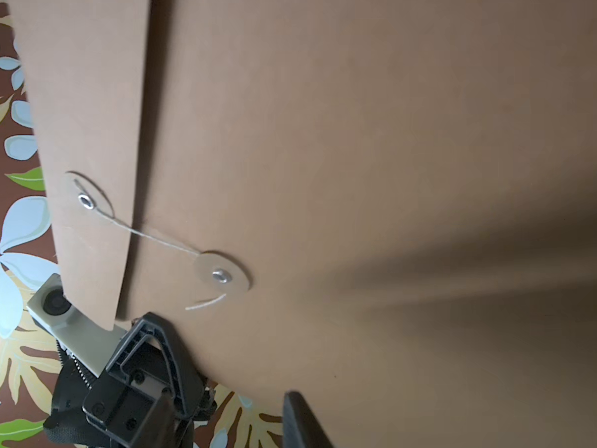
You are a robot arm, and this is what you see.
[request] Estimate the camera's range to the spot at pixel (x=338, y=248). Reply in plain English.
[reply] The spot at pixel (x=338, y=248) appears at a camera distance of 9.4 cm.
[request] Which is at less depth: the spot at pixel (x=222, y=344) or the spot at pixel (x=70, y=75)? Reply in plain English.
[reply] Between the spot at pixel (x=222, y=344) and the spot at pixel (x=70, y=75), the one more in the foreground is the spot at pixel (x=70, y=75).
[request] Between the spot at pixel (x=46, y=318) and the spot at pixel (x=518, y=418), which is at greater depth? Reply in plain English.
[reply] Comparing how far the spot at pixel (x=46, y=318) and the spot at pixel (x=518, y=418) are from the camera, the farther is the spot at pixel (x=46, y=318).
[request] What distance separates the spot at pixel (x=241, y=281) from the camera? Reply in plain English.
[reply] The camera sees the spot at pixel (x=241, y=281) at a depth of 12.2 cm.
